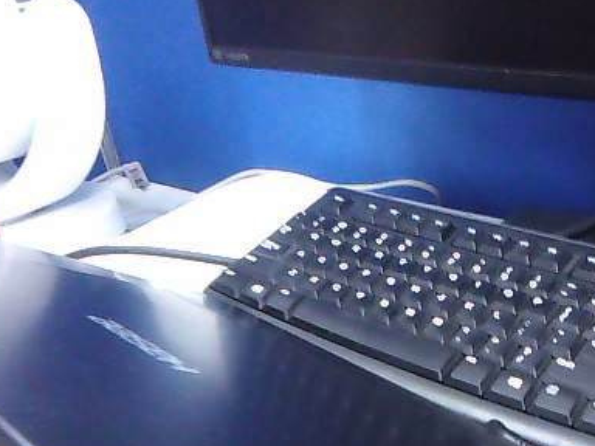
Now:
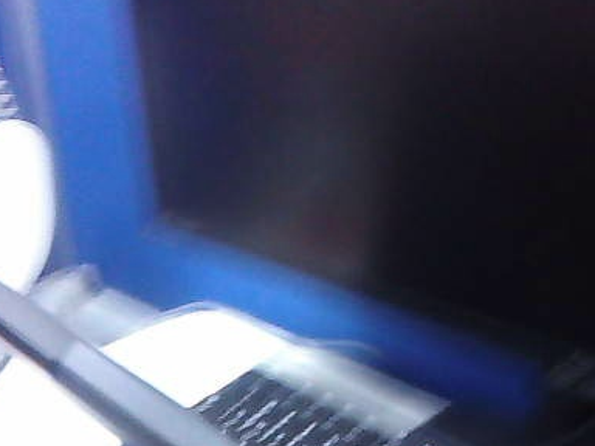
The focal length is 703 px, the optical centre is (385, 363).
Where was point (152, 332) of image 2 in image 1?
[202, 200]
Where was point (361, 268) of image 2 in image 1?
[419, 48]
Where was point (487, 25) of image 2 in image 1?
out of view
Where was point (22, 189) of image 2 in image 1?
[69, 64]
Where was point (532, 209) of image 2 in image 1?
out of view
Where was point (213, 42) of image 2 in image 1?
out of view
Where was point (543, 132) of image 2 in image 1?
out of view
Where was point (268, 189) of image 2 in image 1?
out of view
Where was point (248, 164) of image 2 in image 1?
out of view
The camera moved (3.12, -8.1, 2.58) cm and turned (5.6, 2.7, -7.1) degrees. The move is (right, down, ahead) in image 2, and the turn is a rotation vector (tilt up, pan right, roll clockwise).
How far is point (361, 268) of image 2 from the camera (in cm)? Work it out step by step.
Same point in image 1: (419, 48)
Lens distortion: small
Corrected for the turn = (419, 48) rotated by (-5.6, -2.7, 7.1) degrees = (418, 132)
Disparity in y = 132 - 268 = -136 px
Pixels from centre = 132 - 363 = -231 px
Depth = (focal length · move down - pixels from centre · move ahead) / disparity = (703 · (-8.1) - (-231) · 2.58) / (-136) = (-5694.3 - (-595.98)) / (-136) = -5098.32 / (-136) = 37.5 cm
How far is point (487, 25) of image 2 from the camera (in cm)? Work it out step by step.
Same point in image 1: out of view, so can't triangulate
Depth by eye ≈ 28.3 cm
